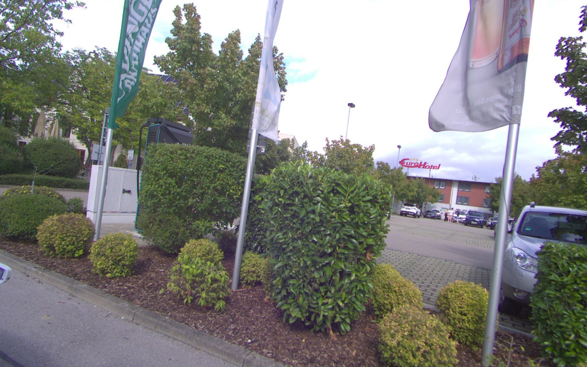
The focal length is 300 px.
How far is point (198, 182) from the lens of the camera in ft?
15.0

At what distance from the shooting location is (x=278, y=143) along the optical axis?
16.6 feet

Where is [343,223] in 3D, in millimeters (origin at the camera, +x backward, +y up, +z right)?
(-2549, -256, 408)

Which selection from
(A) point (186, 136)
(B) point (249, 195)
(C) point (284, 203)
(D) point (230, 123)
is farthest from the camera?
(D) point (230, 123)

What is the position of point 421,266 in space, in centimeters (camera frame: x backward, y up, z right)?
(-740, -177, 312)

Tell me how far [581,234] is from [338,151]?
609 inches

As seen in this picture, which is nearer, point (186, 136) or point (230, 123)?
point (186, 136)

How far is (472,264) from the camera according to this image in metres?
8.54

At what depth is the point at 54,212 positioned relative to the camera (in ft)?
15.9

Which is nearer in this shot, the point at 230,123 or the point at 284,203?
the point at 284,203

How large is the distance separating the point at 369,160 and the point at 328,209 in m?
23.2

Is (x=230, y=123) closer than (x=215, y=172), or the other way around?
(x=215, y=172)

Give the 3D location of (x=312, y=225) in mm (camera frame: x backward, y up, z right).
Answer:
(-2499, -266, 150)

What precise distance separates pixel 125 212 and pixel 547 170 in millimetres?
19349

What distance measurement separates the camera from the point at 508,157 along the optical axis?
2.96 metres

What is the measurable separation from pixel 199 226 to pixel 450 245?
11.0 m

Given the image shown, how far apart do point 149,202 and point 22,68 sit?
75.1 feet

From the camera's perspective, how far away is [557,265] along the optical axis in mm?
2902

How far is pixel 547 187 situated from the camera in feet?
48.7

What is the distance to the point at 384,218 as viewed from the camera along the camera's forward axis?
2693 millimetres

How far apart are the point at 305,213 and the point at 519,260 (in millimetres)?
3581

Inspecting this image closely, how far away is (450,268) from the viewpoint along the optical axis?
760cm

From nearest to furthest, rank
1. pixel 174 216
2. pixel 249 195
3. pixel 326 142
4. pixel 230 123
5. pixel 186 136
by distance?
pixel 249 195 → pixel 174 216 → pixel 186 136 → pixel 230 123 → pixel 326 142
